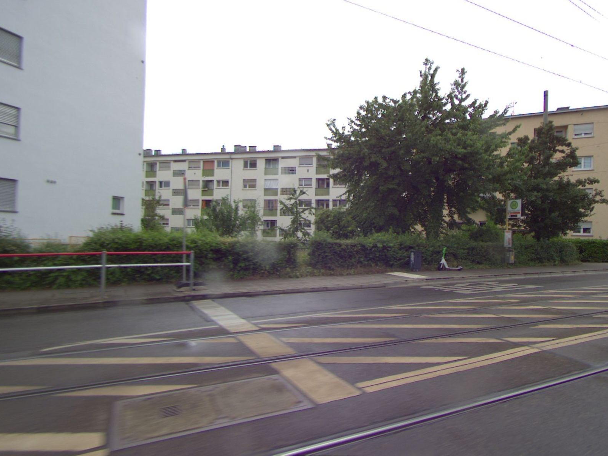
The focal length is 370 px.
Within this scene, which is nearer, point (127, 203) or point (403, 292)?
point (403, 292)

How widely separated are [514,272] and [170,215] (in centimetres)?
5064

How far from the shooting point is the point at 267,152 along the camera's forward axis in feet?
172

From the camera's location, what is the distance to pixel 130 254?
37.7 feet

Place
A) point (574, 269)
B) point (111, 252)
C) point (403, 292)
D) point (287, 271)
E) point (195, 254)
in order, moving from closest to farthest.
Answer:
point (403, 292) < point (111, 252) < point (195, 254) < point (287, 271) < point (574, 269)

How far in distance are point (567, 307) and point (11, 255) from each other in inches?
546

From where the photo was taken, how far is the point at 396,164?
70.3 ft

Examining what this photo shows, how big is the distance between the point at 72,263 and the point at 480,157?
16.7 metres

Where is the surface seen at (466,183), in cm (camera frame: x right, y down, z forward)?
(826, -216, 1863)

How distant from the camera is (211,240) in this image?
12.5 meters

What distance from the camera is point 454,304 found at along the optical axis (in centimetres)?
806

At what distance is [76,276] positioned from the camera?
35.8ft

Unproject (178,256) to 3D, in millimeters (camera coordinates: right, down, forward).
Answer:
(-3996, 865, 12163)

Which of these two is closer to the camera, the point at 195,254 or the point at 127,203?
the point at 195,254

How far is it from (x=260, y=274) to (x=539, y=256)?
17445 mm

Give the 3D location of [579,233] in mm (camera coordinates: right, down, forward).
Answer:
(24072, 432, 31554)

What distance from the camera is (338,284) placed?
1194 cm

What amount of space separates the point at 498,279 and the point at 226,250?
9859 mm

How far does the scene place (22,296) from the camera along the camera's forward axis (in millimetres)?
8416

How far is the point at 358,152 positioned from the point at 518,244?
1065 centimetres

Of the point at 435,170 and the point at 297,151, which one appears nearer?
the point at 435,170

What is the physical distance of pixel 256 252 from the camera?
13.3 metres

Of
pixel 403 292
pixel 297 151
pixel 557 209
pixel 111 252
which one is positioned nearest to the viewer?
pixel 403 292
